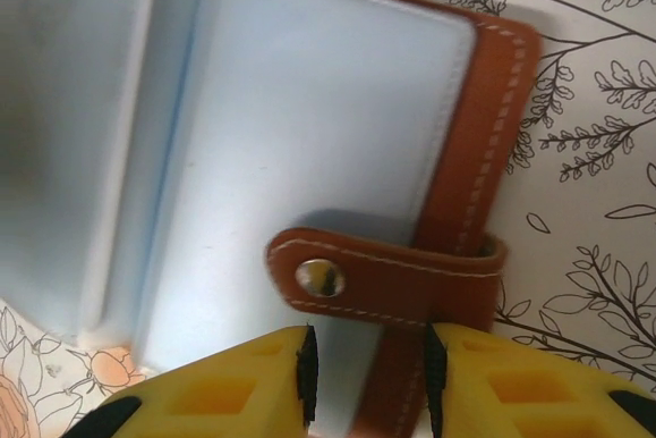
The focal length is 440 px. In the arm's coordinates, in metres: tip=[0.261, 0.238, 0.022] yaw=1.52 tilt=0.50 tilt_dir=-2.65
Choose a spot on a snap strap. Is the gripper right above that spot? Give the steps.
Snap strap: pixel (385, 272)
Spot straight below the gripper: (371, 344)
Gap right in the picture ≈ 0.005 m
Gap up in the picture ≈ 0.016 m
Picture right, in the arm's axes = (cos(yaw), sin(yaw)) = (cos(1.52), sin(1.52)) = (0.051, 0.999)
Picture up, in the arm's axes = (-sin(yaw), cos(yaw)) = (-0.999, 0.051)
Move = gap right × picture right + gap up × picture up = 0.005 × (0.051, 0.999) + 0.016 × (-0.999, 0.051) = (-0.016, 0.006) m
Goal = tip + move = (0.261, 0.238) + (-0.016, 0.006) = (0.245, 0.244) m
Length of the move = √((-0.016)² + 0.006²) = 0.017 m
Lined up (within 0.02 m)? 0.017 < 0.02, so yes
